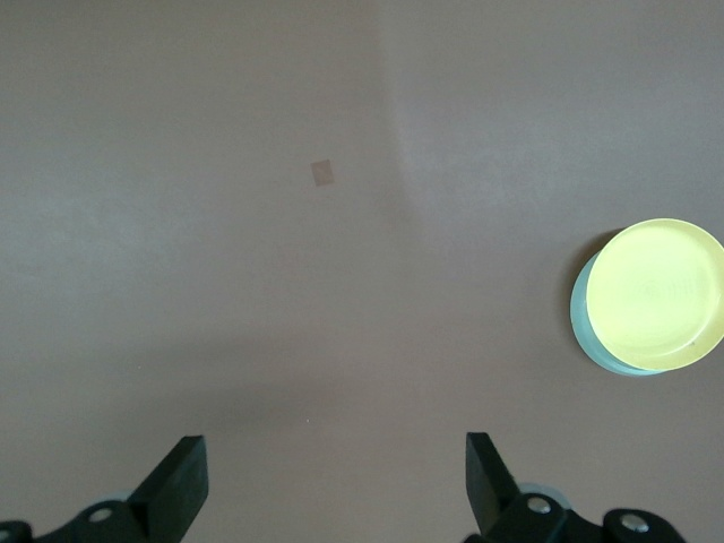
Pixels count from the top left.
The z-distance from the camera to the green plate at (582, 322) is 0.547 metres.
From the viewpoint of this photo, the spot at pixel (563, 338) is 0.566 metres away.
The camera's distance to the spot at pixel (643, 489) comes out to 0.578 metres.
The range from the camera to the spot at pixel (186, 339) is 0.565 metres.
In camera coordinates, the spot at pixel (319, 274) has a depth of 0.560 metres.
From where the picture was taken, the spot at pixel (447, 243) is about 0.557 metres away.
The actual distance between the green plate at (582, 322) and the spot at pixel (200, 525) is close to 0.564 metres.
